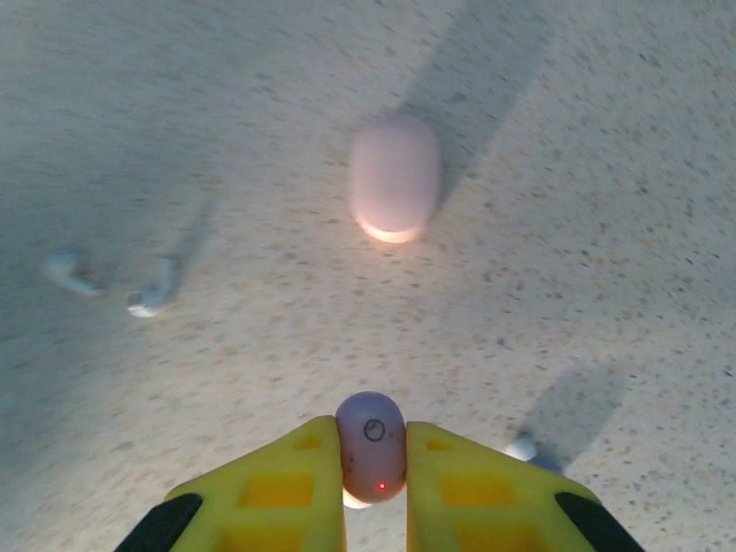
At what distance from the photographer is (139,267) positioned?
0.238m

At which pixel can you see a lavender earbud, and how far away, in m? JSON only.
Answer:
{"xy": [370, 442], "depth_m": 0.084}

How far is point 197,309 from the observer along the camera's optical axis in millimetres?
230

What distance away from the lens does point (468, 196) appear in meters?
0.226

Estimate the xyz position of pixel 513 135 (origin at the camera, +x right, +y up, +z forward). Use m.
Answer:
(0.074, 0.075, 0.230)

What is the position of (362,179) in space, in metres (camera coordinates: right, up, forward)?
(-0.003, 0.046, 0.208)

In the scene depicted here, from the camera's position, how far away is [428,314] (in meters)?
0.217

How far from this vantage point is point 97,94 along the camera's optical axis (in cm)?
26.1

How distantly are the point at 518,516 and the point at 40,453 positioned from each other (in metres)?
0.255

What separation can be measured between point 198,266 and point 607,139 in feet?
0.717

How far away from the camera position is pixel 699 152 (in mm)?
218

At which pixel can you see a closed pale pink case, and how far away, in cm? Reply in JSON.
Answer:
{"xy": [393, 177], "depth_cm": 20.6}

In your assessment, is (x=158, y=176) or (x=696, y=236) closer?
(x=696, y=236)

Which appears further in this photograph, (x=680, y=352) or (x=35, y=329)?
(x=35, y=329)

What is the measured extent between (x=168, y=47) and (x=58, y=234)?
12.5 cm

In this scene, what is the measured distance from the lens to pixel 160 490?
215 mm

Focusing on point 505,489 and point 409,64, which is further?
point 409,64

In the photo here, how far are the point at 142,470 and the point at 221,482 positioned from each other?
0.609ft

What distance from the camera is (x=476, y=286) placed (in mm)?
217
